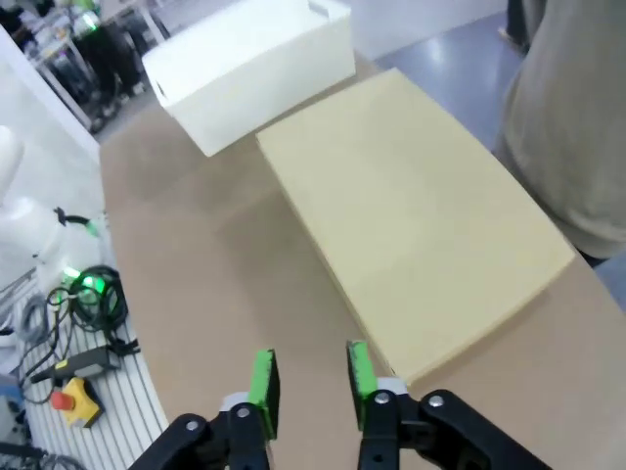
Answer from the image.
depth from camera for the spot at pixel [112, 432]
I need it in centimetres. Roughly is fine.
I'd estimate 55 centimetres.
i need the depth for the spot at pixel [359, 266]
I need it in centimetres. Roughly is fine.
Roughly 33 centimetres.
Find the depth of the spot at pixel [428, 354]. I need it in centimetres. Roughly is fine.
Looks like 28 centimetres.
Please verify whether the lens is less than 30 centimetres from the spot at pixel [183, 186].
no
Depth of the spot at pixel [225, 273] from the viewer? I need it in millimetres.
Its depth is about 497 millimetres.
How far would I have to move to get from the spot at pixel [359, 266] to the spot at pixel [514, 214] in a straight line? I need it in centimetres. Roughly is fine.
Roughly 17 centimetres.
